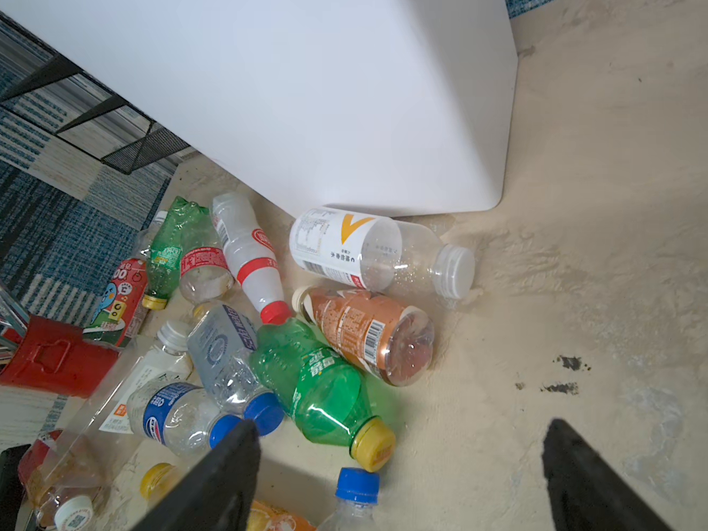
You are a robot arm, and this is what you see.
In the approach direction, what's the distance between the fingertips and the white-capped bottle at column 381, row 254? Approximately 8.8 inches
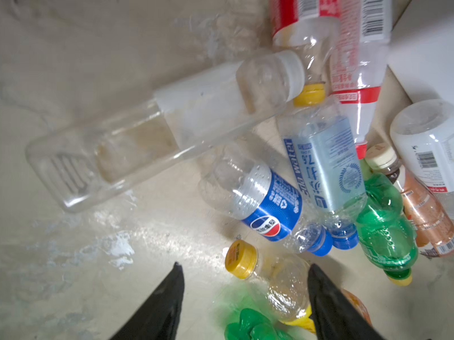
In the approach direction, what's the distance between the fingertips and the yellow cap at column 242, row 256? Approximately 2.3 inches
